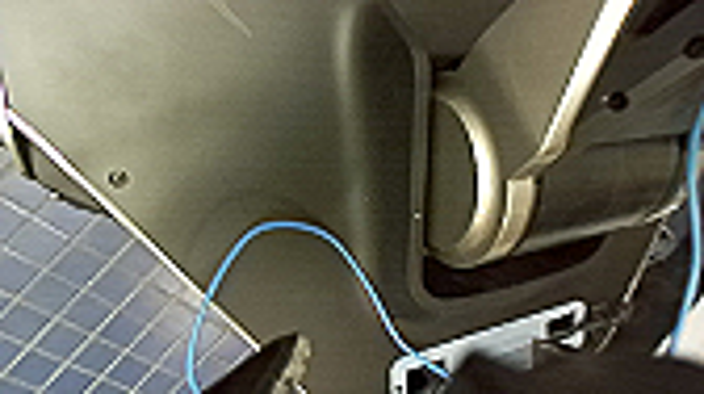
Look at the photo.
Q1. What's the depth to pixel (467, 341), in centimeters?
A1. 33.3 centimeters

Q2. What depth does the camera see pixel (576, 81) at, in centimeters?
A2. 17.1 centimeters

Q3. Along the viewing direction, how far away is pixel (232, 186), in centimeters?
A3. 24.0 centimeters

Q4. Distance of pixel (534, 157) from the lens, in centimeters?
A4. 18.7 centimeters

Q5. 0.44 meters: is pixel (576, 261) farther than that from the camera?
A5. no

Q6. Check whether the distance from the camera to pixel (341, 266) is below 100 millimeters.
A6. no

